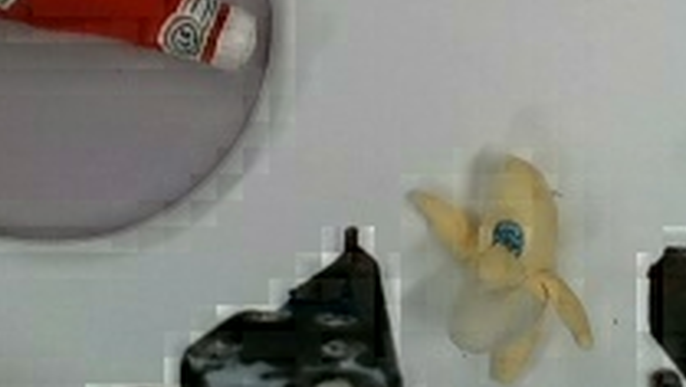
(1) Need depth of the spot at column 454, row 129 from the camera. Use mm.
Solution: 558 mm
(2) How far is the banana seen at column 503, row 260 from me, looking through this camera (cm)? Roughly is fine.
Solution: 57 cm
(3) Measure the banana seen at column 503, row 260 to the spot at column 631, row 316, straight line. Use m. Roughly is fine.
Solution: 0.08 m
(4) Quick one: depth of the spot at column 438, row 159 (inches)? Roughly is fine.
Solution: 22 in
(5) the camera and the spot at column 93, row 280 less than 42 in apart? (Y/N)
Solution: Y
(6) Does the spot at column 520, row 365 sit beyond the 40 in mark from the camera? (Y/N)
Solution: N
